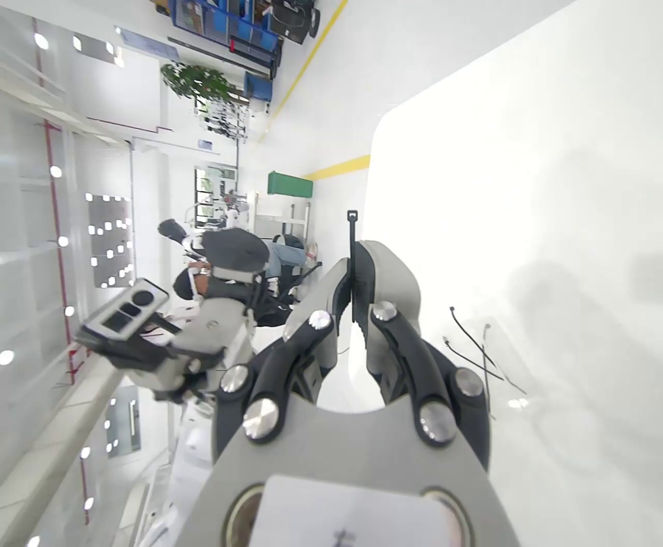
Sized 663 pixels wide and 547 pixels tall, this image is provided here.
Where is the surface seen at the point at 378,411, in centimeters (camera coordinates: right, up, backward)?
(0.7, -4.1, -6.1)

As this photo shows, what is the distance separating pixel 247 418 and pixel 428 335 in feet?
1.080

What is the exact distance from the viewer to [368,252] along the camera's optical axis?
0.372 feet

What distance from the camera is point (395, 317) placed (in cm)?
8.7

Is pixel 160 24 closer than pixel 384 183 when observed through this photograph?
No

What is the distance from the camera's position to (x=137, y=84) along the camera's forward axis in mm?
4830

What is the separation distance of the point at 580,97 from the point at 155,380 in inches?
16.75

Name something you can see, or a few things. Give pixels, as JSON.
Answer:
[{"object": "thin black zip tie", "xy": [352, 228]}]

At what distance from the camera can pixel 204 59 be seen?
162.49 inches

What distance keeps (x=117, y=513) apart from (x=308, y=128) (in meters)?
7.762

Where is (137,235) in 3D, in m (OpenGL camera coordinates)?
(-5.029, 0.462, -5.412)

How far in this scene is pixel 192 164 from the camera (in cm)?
570.7

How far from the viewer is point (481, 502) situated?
1.75 inches

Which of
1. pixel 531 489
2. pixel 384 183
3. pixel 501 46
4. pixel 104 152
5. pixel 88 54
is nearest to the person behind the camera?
pixel 531 489

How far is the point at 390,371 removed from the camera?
0.273 ft

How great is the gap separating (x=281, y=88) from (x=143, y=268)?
16.844ft

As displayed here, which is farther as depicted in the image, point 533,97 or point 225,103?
point 225,103

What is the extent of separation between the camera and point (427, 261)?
35.1 cm
